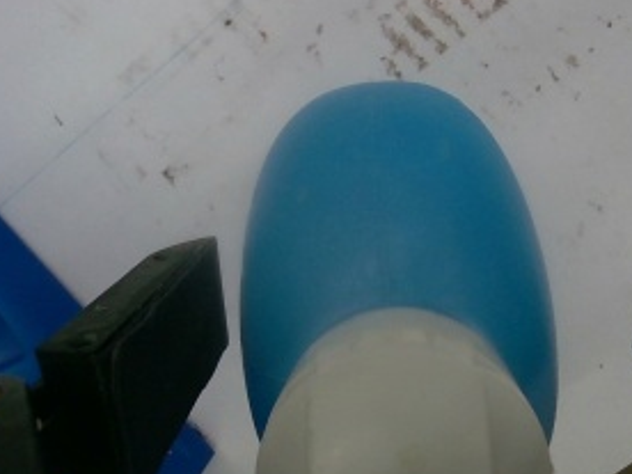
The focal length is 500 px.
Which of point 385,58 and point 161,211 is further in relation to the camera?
point 161,211

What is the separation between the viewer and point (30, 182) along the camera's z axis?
0.258 m

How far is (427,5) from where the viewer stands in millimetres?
217

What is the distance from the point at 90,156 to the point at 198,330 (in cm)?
19.0

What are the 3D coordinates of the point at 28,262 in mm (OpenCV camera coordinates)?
(-136, 12, 255)

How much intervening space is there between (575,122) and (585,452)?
0.168 meters

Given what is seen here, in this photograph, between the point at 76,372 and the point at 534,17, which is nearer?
the point at 76,372

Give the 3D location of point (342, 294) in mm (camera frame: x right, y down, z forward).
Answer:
(4, 8, 70)

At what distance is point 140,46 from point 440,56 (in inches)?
5.47

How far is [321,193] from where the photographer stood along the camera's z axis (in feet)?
0.262

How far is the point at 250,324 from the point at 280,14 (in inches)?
7.64

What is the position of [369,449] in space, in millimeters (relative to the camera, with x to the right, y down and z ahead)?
(5, 21, 49)

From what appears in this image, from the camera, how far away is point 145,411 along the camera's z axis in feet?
0.244

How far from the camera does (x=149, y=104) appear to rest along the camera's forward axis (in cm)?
24.3

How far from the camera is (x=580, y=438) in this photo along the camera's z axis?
0.240m

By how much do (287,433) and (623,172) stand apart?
0.752 ft

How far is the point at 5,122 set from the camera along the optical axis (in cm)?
25.5

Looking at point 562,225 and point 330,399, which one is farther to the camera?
point 562,225

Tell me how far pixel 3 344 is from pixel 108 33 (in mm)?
143

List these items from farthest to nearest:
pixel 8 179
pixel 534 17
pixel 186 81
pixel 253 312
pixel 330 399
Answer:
pixel 8 179, pixel 186 81, pixel 534 17, pixel 253 312, pixel 330 399

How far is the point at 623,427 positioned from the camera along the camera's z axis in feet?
0.774

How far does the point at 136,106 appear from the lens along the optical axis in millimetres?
244

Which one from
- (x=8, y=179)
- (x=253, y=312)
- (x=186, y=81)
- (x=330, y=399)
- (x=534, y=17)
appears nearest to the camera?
(x=330, y=399)
